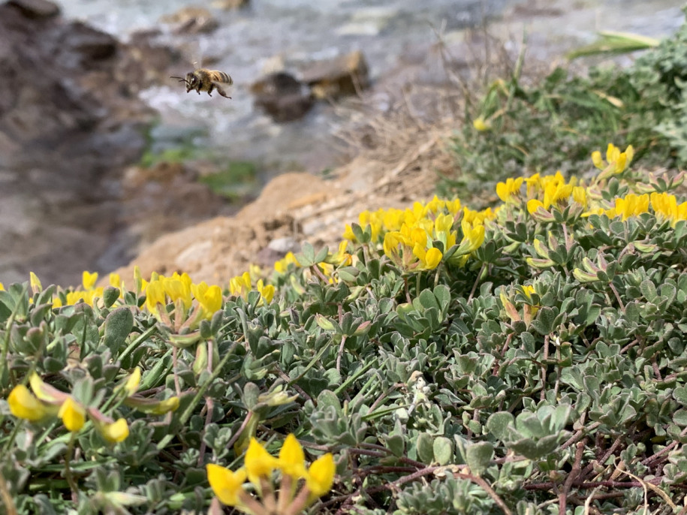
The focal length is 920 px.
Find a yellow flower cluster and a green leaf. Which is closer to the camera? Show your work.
Yellow flower cluster: pixel (78, 411), depth ≈ 20.4 cm
Green leaf: pixel (118, 329), depth ≈ 24.2 cm
Comparison: 20.4 < 24.2
Answer: yellow flower cluster
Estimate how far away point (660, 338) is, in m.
0.28
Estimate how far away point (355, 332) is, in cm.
26.7
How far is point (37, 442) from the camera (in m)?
0.21
